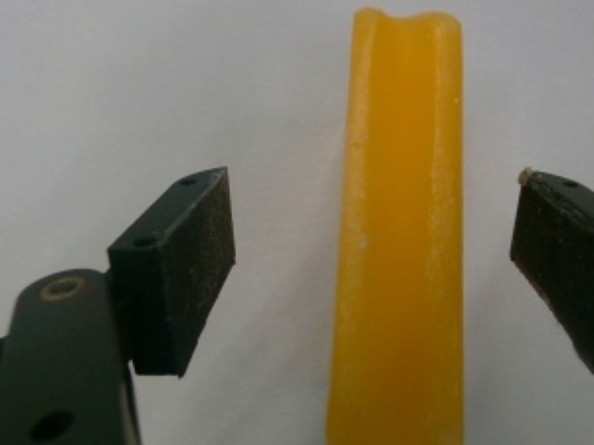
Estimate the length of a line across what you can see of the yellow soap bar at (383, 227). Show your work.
Real size ≈ 2.9 cm
Edges: (341, 227), (460, 227)
Size in the image = 460 − 341 = 119 px
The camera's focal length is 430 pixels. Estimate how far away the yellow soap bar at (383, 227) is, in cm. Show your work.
Depth = focal length × real size / size in the image = 430 × 2.9 / 119 = 10.5 cm
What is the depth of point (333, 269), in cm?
16.4
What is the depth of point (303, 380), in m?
0.15
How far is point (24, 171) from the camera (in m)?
0.17
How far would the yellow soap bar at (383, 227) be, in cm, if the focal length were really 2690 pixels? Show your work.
Depth = focal length × real size / size in the image = 2690 × 2.9 / 119 = 65.6 cm
